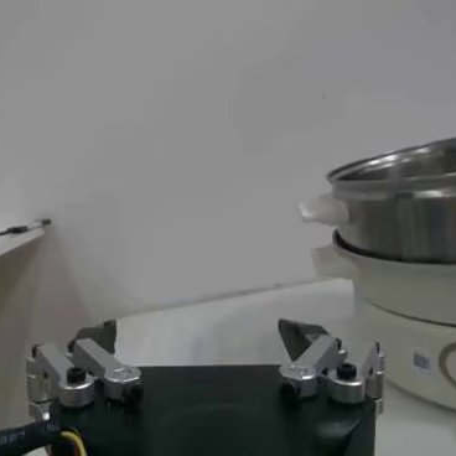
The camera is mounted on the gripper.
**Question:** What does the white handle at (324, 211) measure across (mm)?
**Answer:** 42 mm

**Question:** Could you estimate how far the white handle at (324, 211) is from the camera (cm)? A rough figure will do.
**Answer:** 42 cm

